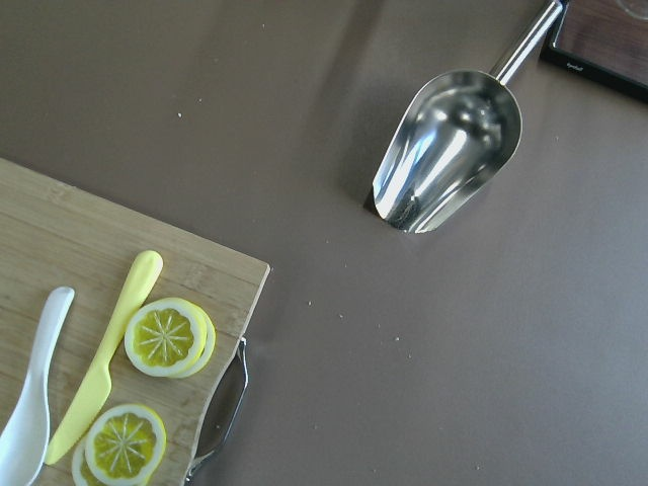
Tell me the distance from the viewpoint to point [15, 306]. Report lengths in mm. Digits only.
372
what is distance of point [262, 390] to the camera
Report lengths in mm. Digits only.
386
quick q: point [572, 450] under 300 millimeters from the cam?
no
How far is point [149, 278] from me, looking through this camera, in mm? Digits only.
374
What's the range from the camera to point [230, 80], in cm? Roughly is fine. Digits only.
44
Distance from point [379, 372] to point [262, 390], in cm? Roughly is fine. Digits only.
10
